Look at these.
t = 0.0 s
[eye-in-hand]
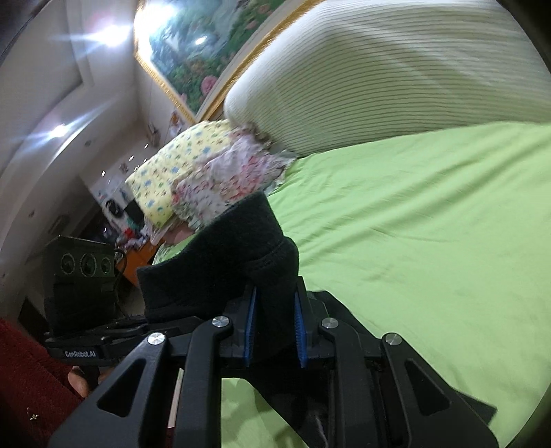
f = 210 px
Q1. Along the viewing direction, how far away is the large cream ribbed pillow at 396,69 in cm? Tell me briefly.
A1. Roughly 28.0 cm from the viewpoint.

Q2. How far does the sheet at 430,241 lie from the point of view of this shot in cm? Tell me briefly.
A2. Somewhere near 23.8 cm.

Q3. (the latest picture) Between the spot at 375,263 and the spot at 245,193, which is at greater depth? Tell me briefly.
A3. My answer is the spot at 245,193.

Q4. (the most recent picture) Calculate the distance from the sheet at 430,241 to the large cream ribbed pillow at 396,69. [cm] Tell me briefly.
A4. Somewhere around 33.7 cm.

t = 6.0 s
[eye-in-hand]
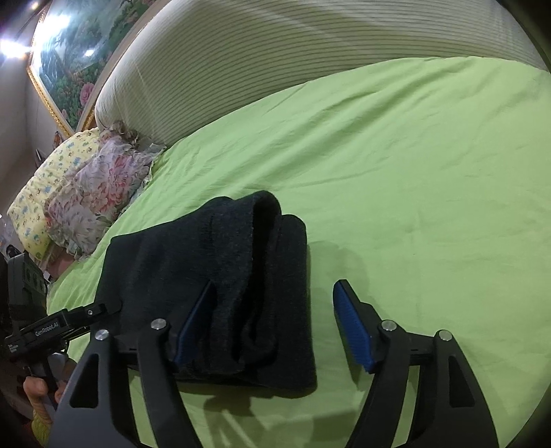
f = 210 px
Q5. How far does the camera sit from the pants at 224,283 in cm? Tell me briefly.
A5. 10.3 cm.

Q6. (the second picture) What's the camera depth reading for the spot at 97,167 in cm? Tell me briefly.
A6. The camera is 46.5 cm from the spot at 97,167.

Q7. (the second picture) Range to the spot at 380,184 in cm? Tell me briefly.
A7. Roughly 16.8 cm.

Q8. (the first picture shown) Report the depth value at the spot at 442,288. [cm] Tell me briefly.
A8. Its depth is about 18.4 cm.

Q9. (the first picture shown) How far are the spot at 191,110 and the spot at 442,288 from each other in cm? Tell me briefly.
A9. roughly 168.7 cm

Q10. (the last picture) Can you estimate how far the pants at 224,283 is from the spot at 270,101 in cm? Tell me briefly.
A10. Best guess: 36.7 cm.

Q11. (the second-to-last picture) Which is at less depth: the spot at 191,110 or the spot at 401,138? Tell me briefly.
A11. That would be the spot at 401,138.

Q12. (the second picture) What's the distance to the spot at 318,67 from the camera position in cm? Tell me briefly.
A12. 30.4 cm, roughly.

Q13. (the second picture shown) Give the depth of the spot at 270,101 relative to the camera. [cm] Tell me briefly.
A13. 35.2 cm or so.

